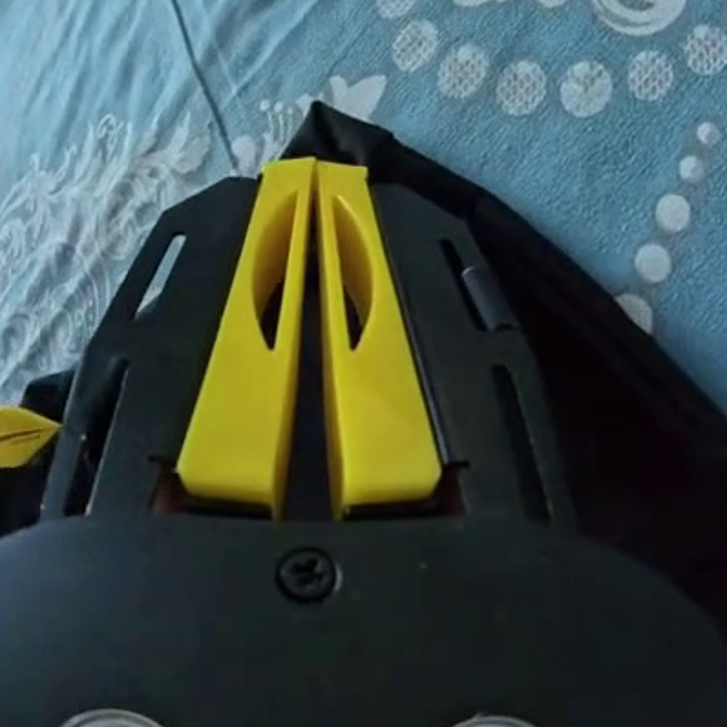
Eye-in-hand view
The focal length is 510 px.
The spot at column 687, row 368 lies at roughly 15.8 cm from the camera.
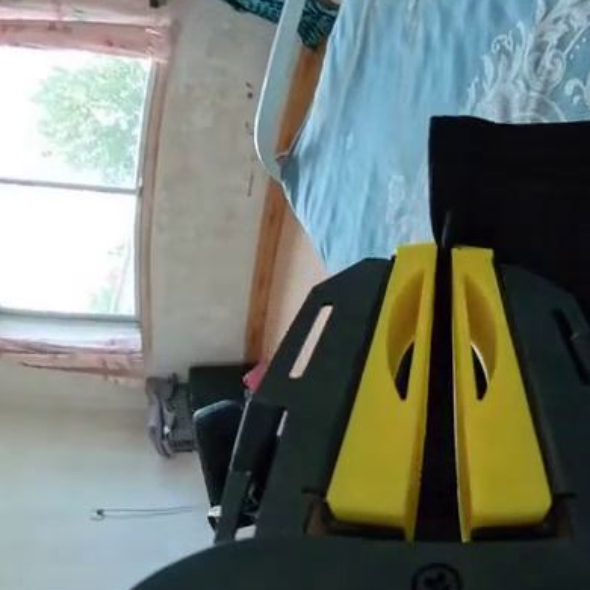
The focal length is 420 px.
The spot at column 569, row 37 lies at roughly 24.8 cm from the camera.
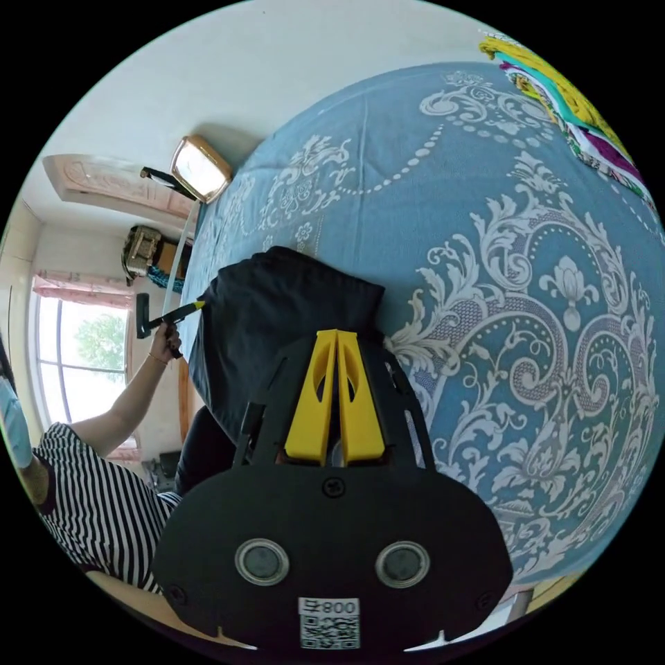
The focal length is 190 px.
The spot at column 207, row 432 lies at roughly 47.6 cm from the camera.
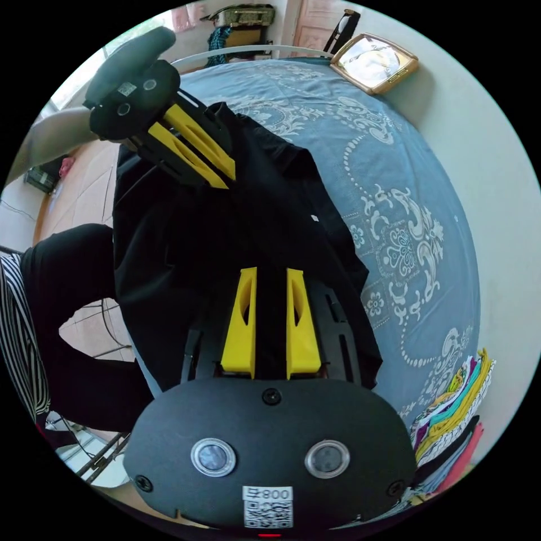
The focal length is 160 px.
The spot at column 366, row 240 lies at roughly 26.8 cm from the camera.
